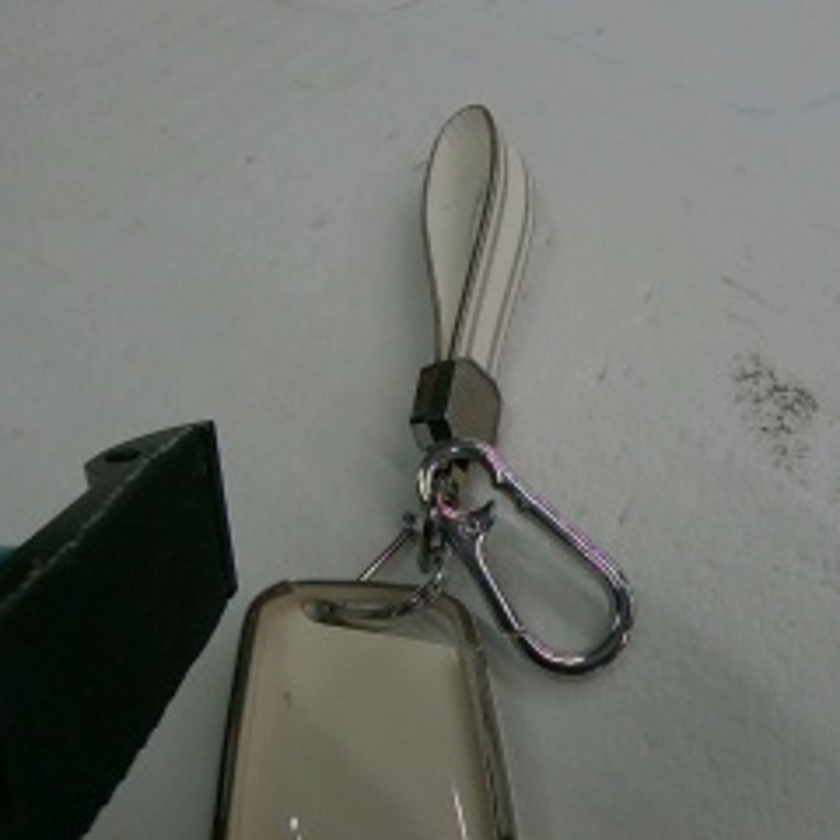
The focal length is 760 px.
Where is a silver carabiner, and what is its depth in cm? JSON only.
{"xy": [463, 526], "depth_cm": 12.7}
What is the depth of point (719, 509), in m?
0.146
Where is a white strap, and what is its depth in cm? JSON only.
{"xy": [477, 183], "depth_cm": 17.0}
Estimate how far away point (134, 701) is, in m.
0.073
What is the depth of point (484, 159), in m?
0.171
